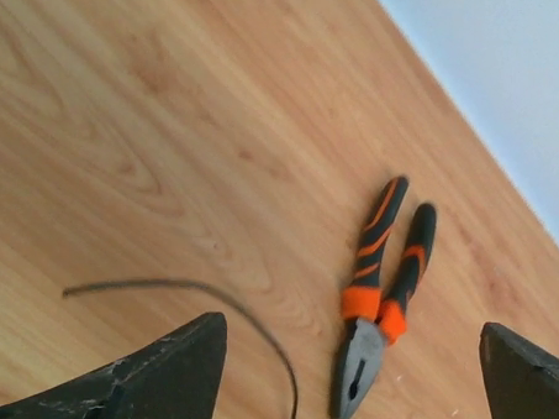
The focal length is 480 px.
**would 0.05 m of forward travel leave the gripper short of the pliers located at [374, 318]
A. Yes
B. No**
A.

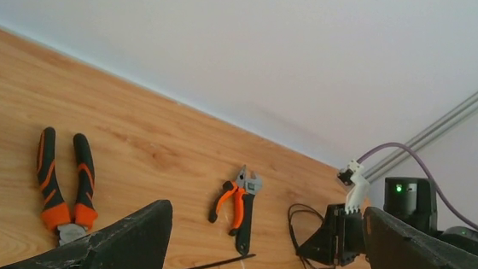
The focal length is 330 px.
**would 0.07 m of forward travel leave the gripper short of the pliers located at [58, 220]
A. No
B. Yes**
B.

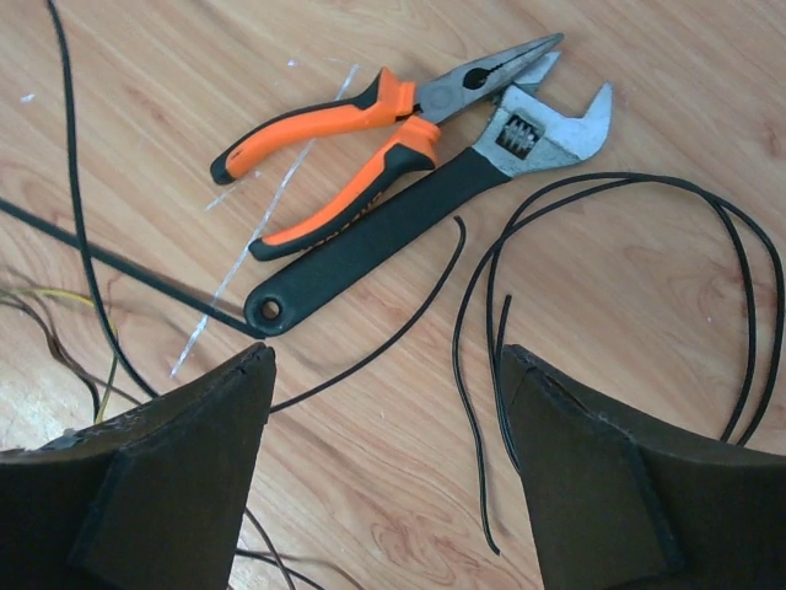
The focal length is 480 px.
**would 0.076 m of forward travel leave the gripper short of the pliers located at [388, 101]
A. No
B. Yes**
B.

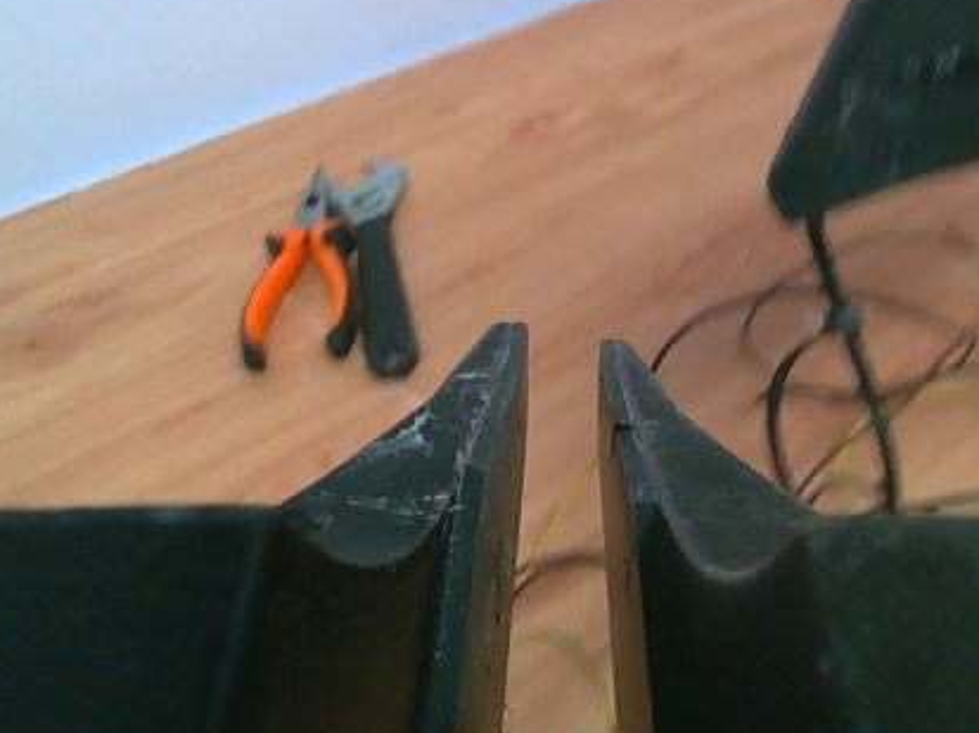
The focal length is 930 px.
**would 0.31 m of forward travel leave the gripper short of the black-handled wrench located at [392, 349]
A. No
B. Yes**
A.

